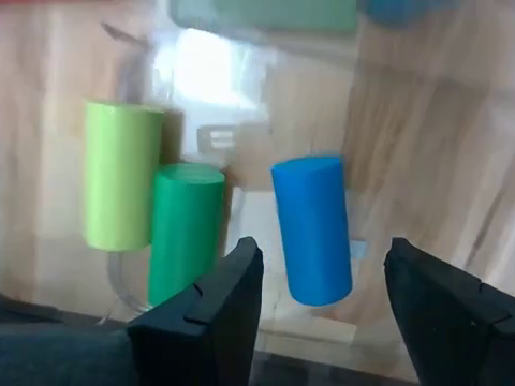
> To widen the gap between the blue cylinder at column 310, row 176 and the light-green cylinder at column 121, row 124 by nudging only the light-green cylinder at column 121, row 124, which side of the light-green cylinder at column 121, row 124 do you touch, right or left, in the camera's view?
right
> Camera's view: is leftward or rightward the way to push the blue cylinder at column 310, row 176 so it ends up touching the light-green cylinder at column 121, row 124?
leftward
